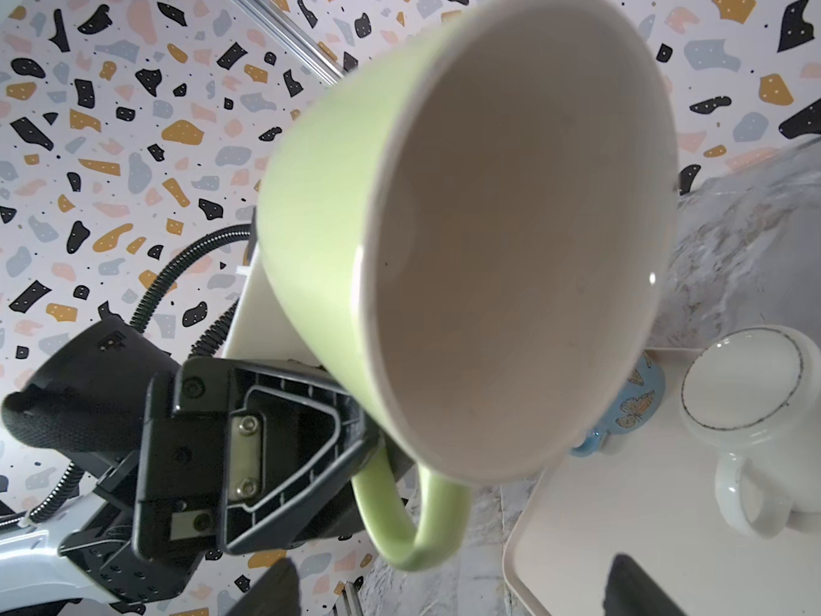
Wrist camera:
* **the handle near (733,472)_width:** 3.0 cm.
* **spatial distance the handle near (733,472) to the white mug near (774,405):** 4.3 cm.
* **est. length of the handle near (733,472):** 5.2 cm.
